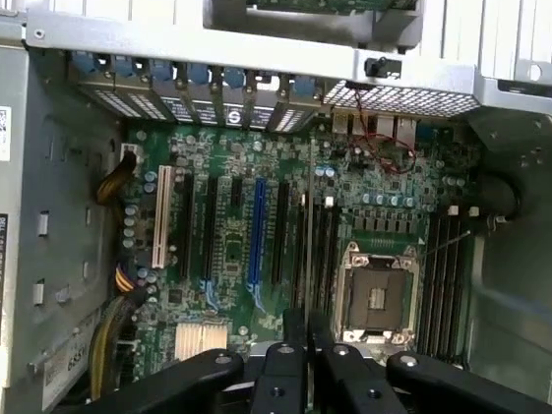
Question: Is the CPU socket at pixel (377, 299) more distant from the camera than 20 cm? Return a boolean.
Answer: true

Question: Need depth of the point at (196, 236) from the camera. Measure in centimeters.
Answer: 34.0 cm

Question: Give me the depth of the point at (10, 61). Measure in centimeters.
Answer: 18.3 cm

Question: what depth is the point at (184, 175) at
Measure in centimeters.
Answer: 33.4 cm

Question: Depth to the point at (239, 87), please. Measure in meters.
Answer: 0.230 m

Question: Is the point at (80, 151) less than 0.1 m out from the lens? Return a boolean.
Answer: false

